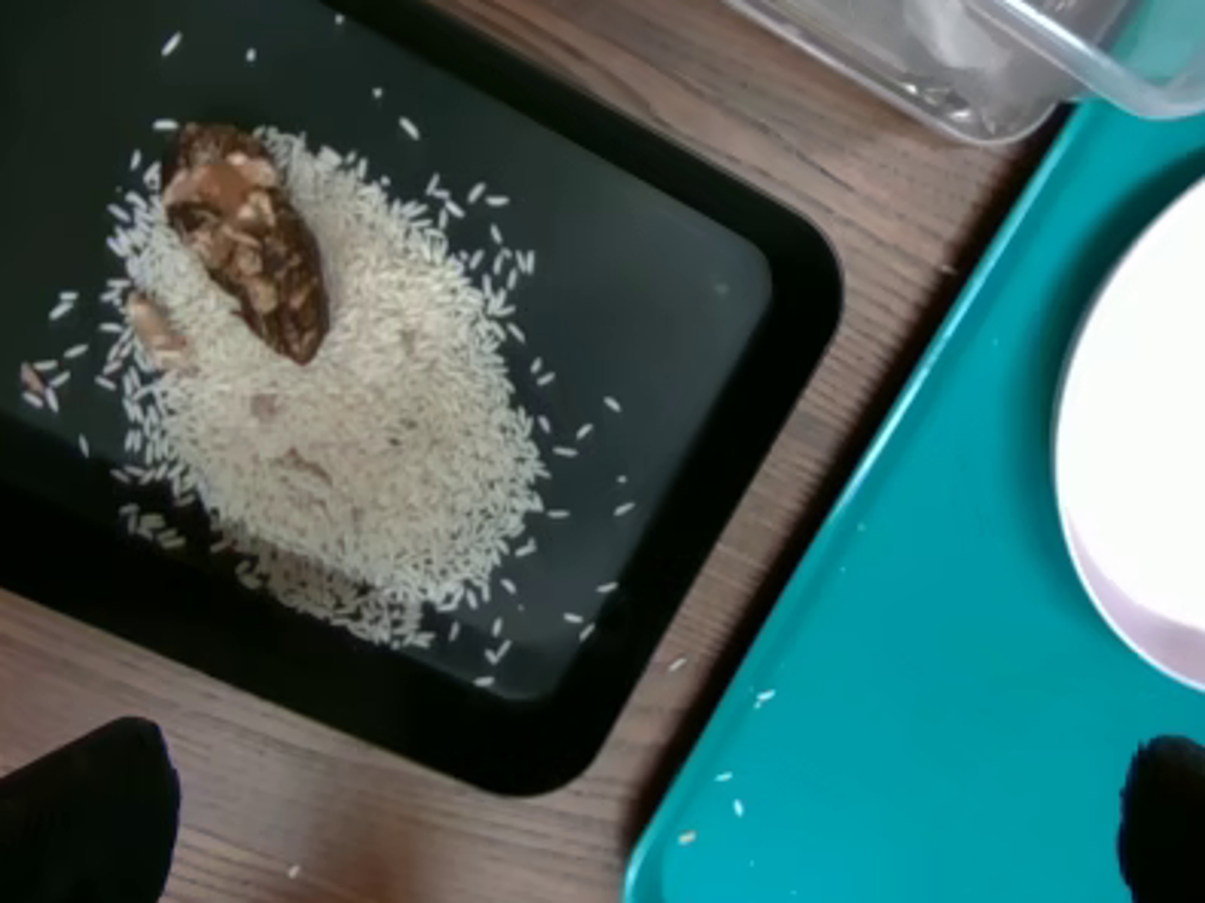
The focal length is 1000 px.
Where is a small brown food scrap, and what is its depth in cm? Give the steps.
Pixel: (239, 224)
Endpoints: (186, 127), (313, 356)
Apparent size = sqrt((313 - 186)**2 + (356 - 127)**2) = 262 px
Physical size ~ 6.9 cm
Distance = focal length * physical size / apparent size = 1000 * 6.9 / 262 = 26.3 cm
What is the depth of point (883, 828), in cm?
34.6
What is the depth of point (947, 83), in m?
0.286
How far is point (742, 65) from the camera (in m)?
0.289
